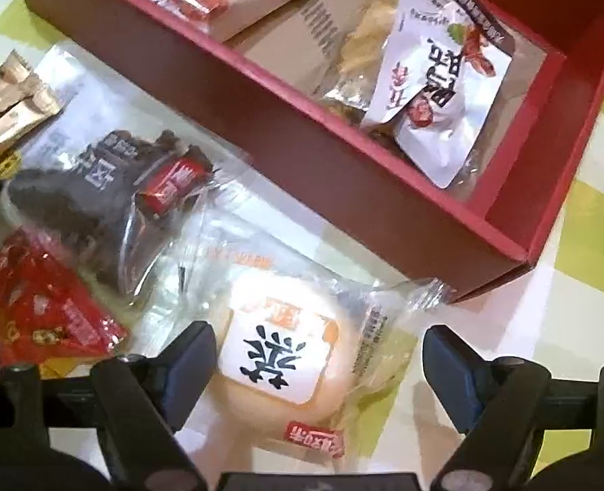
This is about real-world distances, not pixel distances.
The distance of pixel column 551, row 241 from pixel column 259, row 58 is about 17 cm.
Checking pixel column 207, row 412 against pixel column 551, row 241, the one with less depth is pixel column 207, row 412.
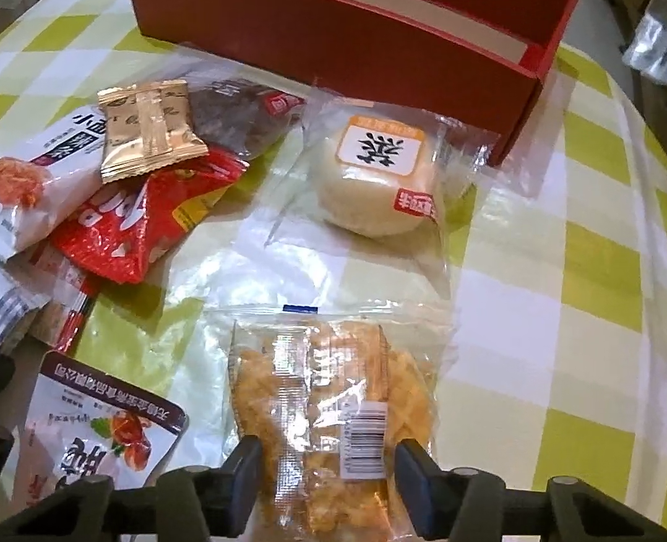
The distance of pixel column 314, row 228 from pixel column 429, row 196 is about 6 cm.
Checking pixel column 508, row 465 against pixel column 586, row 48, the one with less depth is pixel column 508, row 465.
